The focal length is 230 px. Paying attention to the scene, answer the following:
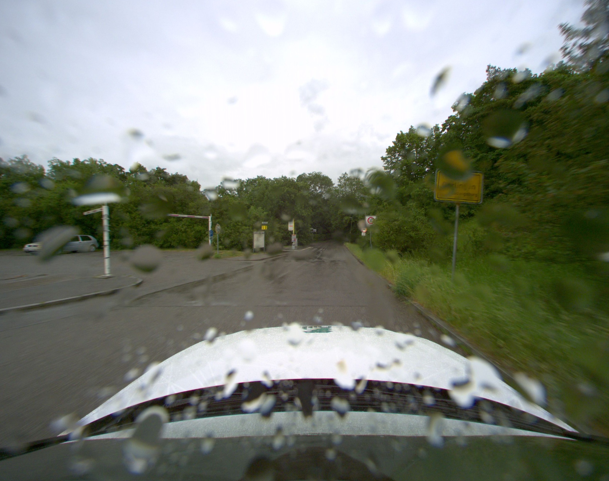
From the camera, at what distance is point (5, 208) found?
68.7 feet

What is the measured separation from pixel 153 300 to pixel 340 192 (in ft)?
194

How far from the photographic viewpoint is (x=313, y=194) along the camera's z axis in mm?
79155

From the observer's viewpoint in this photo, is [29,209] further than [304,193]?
No

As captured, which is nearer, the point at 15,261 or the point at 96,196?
the point at 15,261

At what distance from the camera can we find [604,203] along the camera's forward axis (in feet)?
10.6

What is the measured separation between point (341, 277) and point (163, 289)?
237 inches

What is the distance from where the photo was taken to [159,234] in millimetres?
22476

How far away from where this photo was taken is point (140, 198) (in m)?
21.8

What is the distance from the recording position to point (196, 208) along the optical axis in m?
23.2

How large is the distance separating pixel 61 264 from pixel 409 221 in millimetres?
17217

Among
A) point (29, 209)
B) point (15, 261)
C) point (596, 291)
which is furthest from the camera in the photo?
point (29, 209)

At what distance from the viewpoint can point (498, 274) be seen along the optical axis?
7009mm

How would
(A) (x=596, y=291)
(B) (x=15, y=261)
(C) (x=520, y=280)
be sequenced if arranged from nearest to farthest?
1. (A) (x=596, y=291)
2. (C) (x=520, y=280)
3. (B) (x=15, y=261)

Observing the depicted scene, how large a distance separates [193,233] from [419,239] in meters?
18.5

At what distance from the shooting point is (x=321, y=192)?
3013 inches

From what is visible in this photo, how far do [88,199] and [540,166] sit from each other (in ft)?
94.1

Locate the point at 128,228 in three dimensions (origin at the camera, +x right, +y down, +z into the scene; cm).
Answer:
(-1571, -108, 2095)

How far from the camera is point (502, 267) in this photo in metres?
7.56

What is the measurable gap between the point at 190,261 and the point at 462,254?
45.8 feet

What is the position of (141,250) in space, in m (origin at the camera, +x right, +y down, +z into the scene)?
(-14.04, 0.84, 20.21)

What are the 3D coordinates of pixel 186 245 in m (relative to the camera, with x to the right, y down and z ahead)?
(-10.83, 0.42, 21.48)

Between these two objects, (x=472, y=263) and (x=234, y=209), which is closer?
(x=472, y=263)
